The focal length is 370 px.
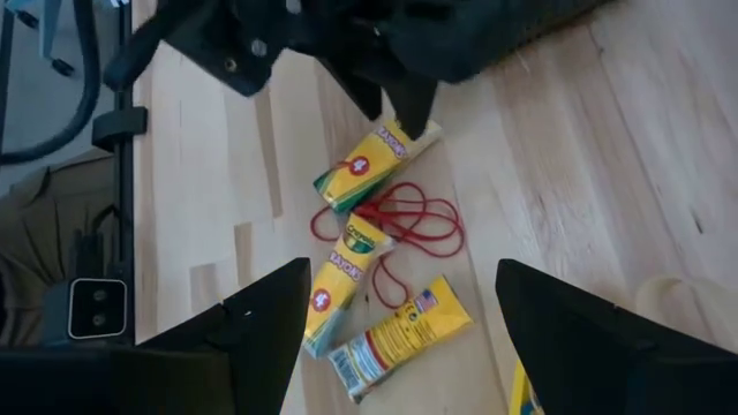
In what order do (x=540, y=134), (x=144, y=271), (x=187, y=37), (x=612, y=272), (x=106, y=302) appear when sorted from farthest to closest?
(x=144, y=271) > (x=106, y=302) > (x=540, y=134) > (x=612, y=272) > (x=187, y=37)

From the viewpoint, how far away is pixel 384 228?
0.273 metres

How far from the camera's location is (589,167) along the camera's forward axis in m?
0.250

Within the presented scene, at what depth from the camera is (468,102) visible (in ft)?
0.921

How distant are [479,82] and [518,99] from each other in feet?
0.105

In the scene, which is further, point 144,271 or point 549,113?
point 144,271

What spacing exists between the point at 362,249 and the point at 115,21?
369 mm

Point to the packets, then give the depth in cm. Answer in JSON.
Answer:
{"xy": [347, 283], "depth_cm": 24.6}

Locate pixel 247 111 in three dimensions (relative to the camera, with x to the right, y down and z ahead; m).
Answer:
(-0.106, -0.085, 0.326)

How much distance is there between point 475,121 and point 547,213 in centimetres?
8.3

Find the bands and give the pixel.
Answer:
[404, 225]

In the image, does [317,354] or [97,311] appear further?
[97,311]

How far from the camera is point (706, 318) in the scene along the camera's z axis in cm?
21.7

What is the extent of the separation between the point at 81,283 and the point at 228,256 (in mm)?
104

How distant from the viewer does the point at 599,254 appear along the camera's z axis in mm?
237

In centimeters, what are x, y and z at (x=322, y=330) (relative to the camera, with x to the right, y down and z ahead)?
(-3.1, 8.0, 24.6)

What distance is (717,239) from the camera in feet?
0.735

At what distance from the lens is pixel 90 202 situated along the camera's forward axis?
1.115 feet

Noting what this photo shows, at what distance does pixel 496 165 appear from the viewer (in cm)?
26.5
